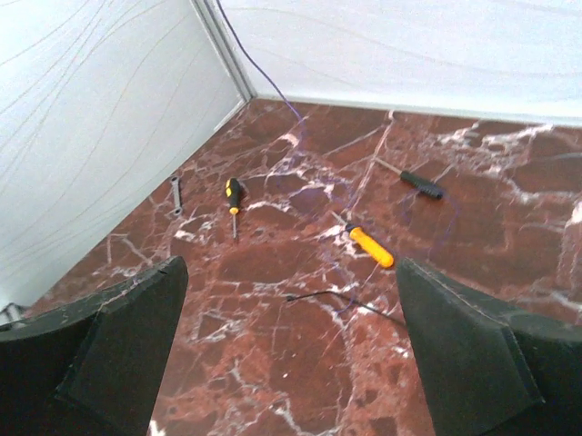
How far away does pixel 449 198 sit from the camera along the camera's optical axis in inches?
19.36

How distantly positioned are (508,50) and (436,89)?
0.13 metres

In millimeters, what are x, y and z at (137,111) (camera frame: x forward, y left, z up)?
(779, 342, 241)

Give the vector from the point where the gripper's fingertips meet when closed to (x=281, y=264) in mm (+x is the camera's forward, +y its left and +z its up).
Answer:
(374, 12, -46)

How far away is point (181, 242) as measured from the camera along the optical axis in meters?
0.64

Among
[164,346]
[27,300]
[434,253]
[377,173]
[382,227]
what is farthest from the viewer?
[27,300]

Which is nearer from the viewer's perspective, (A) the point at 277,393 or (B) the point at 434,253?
(A) the point at 277,393

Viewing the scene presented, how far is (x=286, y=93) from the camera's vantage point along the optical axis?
2.832 feet

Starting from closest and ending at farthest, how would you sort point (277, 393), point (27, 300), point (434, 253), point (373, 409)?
1. point (373, 409)
2. point (277, 393)
3. point (434, 253)
4. point (27, 300)

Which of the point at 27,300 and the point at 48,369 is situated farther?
the point at 27,300

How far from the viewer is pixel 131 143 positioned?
791 millimetres

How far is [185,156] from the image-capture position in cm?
87.1

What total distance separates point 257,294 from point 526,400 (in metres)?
0.45

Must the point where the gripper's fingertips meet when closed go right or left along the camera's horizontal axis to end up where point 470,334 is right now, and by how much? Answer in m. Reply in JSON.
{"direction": "right", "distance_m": 0.048}

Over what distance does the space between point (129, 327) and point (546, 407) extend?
0.10 metres

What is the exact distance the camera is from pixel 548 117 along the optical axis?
51.9cm

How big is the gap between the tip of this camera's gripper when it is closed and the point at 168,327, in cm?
4.9

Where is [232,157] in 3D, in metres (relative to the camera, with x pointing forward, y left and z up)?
(0.770, 0.132, 0.136)

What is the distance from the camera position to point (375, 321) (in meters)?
0.41

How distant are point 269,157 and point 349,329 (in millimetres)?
409

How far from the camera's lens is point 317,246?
0.52m

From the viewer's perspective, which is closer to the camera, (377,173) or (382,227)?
(382,227)

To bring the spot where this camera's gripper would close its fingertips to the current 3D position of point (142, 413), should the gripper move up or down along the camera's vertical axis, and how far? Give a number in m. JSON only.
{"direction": "down", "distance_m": 0.039}

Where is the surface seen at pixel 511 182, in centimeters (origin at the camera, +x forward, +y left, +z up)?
(47.2, -29.1, 5.2)

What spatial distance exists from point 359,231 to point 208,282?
24.6cm

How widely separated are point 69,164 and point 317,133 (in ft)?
1.65

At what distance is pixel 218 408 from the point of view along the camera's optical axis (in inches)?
16.28
